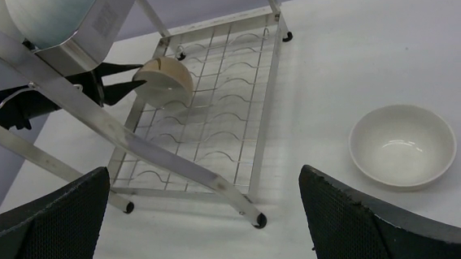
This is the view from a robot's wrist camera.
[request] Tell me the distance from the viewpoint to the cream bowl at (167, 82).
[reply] 22.0 in
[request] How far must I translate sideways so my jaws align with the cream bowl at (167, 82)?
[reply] Left 2.7 in
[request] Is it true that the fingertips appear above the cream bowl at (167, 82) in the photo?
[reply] No
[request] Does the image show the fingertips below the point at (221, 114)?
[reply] Yes
